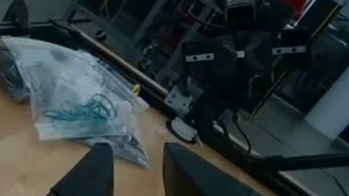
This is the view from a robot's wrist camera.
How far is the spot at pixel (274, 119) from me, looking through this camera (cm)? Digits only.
519.6
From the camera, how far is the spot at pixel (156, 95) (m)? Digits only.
0.795
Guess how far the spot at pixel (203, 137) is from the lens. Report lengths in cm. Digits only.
76.5
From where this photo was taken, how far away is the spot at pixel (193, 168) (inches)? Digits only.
3.5
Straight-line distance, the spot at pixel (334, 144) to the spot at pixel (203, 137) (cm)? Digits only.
551.8
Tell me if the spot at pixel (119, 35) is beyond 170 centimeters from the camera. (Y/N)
Y.
